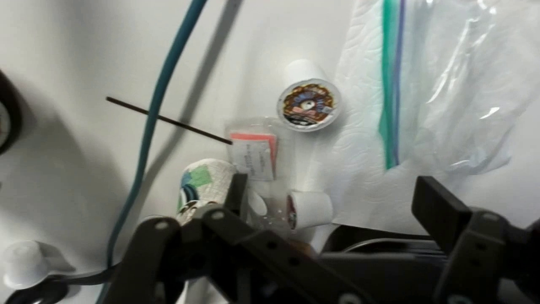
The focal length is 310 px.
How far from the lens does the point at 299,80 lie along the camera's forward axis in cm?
22.6

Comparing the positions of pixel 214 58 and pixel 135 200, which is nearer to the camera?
pixel 214 58

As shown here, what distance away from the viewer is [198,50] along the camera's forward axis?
10.00 inches

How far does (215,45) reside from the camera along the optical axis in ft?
0.827

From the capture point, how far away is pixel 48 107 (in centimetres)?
28.5

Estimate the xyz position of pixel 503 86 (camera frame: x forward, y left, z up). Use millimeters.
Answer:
(288, -215, 62)

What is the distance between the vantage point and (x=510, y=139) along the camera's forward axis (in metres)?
0.333

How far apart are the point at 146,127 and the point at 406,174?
0.926 ft

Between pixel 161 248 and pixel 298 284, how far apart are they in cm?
4.6

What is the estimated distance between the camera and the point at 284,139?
31.7 centimetres

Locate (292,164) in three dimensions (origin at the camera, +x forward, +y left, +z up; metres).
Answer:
(0.342, -0.022, -0.012)

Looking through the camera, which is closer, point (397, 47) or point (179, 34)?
point (179, 34)

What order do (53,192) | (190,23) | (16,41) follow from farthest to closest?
(53,192), (16,41), (190,23)

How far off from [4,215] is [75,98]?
22.8cm

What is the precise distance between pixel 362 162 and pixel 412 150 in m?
0.053

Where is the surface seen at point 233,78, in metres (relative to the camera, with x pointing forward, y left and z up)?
(0.272, 0.035, 0.065)

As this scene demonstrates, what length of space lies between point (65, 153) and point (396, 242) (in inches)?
15.87

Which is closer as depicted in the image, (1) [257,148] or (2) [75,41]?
(2) [75,41]

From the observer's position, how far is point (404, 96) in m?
0.280

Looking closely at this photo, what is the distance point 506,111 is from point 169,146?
341 millimetres

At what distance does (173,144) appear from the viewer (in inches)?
12.51

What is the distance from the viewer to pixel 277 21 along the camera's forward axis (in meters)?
0.241

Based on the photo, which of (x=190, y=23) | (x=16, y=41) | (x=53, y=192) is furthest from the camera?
(x=53, y=192)
